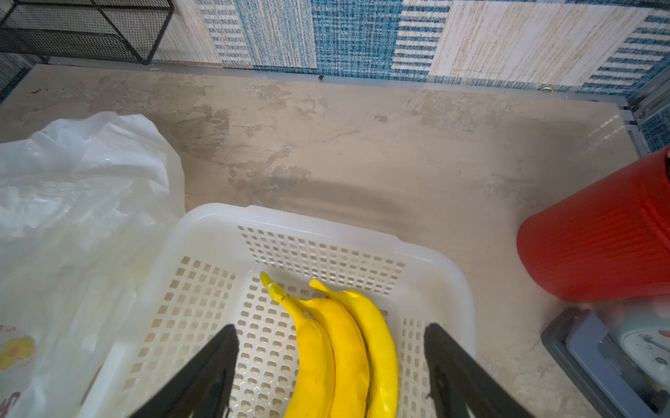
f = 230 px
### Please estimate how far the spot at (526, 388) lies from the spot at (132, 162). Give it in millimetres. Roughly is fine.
483 mm.

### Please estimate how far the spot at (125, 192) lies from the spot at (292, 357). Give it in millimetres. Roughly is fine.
242 mm.

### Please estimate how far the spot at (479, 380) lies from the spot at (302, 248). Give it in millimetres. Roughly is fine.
189 mm.

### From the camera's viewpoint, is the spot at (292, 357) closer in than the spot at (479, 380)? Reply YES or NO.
NO.

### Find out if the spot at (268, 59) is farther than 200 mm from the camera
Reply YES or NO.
YES.

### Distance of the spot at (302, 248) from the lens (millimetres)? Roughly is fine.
240 mm.

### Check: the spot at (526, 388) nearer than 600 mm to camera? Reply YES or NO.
YES.

